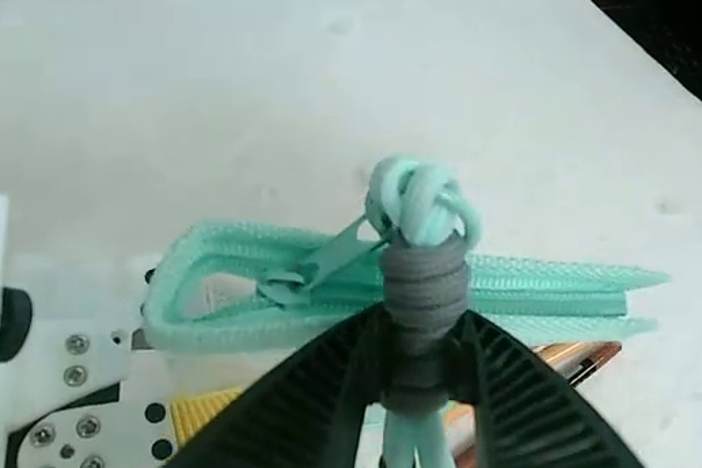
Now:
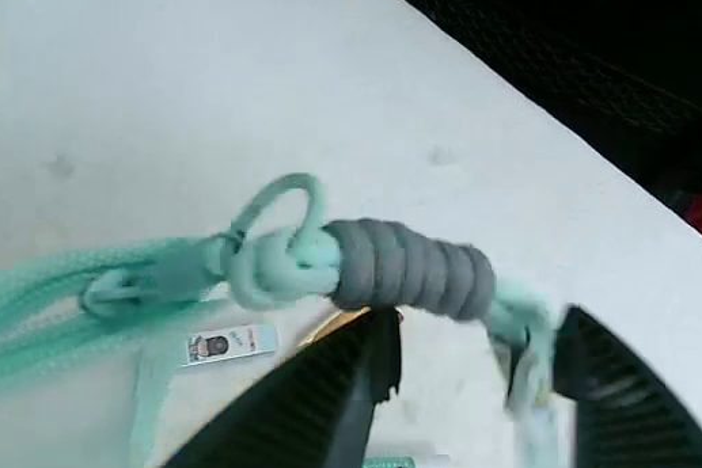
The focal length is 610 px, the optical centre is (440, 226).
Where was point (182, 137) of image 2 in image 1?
[452, 164]
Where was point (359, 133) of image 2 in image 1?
[595, 175]
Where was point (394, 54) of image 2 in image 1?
[635, 105]
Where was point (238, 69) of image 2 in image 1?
[501, 109]
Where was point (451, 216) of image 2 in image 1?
[672, 263]
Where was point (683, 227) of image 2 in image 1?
out of view
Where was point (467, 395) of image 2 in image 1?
[669, 433]
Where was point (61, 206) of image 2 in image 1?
[362, 209]
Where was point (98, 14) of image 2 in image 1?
[400, 55]
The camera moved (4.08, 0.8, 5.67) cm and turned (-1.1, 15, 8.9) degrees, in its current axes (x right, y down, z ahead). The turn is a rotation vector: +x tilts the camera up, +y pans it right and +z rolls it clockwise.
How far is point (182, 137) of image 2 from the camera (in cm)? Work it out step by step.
Same point in image 1: (452, 164)
Lens distortion: small
Corrected for the turn = (452, 164) rotated by (1.1, -15, -8.9) degrees = (279, 162)
Shift in x = 279 - 182 = 97 px
Pixels from centre = 279 - 440 = -161 px
Depth = (focal length * move right - pixels from centre * move ahead) / shift = (610 * 4.08 - (-161) * 5.67) / 97 = (2488.8 - (-912.87)) / 97 = 3401.67 / 97 = 35.1 cm
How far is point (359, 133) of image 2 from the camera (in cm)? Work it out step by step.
Same point in image 1: (595, 175)
Lens distortion: small
Corrected for the turn = (595, 175) rotated by (1.1, -15, -8.9) degrees = (423, 154)
Shift in x = 423 - 359 = 64 px
Pixels from centre = 423 - 440 = -17 px
Depth = (focal length * move right - pixels from centre * move ahead) / shift = (610 * 4.08 - (-17) * 5.67) / 64 = (2488.8 - (-96.39)) / 64 = 2585.19 / 64 = 40.4 cm
